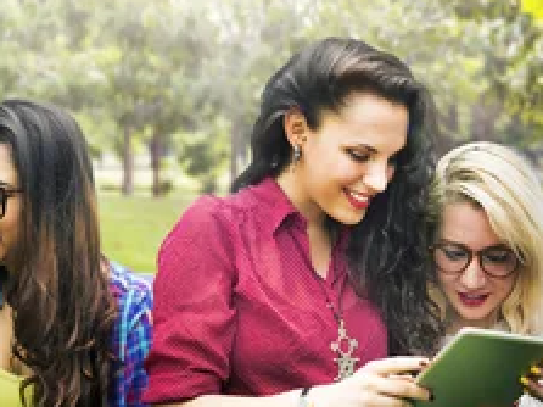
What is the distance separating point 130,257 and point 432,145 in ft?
47.7

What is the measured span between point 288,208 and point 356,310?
246 mm

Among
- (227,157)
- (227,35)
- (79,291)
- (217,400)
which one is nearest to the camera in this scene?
(217,400)

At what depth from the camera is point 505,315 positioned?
2.94 m

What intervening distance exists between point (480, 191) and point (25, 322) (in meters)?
1.01

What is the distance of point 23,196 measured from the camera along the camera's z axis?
9.42 feet

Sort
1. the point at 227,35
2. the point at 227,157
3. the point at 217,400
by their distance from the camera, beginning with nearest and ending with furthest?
1. the point at 217,400
2. the point at 227,35
3. the point at 227,157

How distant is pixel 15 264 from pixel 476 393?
104 cm

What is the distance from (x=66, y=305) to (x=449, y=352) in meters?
0.92

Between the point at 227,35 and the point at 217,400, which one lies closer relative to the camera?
the point at 217,400

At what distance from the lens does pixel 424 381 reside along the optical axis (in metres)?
2.35

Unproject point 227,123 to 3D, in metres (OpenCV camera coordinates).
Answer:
(-0.68, -1.24, 20.47)

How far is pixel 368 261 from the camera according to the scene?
8.95ft

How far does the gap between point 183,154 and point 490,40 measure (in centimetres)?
931

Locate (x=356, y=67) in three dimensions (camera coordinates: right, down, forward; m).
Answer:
(0.16, -0.26, 2.58)

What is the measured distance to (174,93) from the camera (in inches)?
711

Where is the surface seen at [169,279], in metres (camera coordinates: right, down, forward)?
(-0.20, 0.15, 2.55)

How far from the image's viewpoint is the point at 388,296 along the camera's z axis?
274 cm

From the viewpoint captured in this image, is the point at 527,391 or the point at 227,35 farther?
the point at 227,35

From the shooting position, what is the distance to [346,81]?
2.59 meters

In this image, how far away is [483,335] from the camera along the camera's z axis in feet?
7.36

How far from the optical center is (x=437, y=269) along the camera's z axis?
2.93 meters

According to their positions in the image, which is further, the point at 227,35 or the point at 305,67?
the point at 227,35
